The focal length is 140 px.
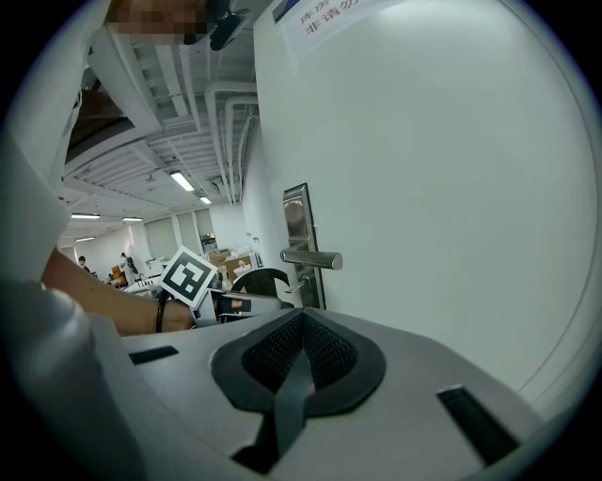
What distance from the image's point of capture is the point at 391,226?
161 mm

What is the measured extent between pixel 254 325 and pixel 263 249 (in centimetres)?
266.3

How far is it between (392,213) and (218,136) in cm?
215.8

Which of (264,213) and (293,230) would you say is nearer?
(293,230)

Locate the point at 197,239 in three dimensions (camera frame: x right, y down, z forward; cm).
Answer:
(-360.0, 6.6, 420.3)

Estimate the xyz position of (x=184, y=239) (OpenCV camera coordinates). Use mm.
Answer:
(-4041, 66, 4061)

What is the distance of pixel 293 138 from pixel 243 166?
117.26 inches

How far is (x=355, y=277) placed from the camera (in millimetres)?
221

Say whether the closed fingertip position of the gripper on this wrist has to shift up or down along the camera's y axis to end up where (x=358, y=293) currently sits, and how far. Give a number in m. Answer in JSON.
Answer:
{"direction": "down", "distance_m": 0.042}

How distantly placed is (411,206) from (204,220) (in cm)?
546.1

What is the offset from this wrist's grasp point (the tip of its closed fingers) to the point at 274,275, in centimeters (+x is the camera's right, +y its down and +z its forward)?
(-25.0, 30.2, 115.5)

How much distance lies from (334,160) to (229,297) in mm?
260

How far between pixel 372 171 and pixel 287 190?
7.20 inches

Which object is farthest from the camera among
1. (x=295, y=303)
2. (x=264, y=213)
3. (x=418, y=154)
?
(x=264, y=213)

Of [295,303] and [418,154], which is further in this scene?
[295,303]

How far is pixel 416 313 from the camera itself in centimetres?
14.9

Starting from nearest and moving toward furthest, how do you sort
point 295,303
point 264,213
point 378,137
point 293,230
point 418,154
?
point 418,154, point 378,137, point 293,230, point 295,303, point 264,213

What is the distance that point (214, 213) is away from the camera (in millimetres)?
4338

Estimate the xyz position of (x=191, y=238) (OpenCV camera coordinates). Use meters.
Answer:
(-3.822, 0.034, 4.161)

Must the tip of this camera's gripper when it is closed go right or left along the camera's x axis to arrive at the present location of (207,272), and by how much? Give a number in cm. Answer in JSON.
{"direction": "left", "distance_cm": 12.5}

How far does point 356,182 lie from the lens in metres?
0.183

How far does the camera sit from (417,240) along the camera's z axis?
0.140m

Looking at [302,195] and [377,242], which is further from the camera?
[302,195]

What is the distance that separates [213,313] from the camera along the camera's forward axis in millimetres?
159

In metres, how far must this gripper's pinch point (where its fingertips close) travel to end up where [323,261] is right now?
0.089

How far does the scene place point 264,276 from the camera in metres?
1.248

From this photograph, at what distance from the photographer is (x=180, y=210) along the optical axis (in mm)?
3827
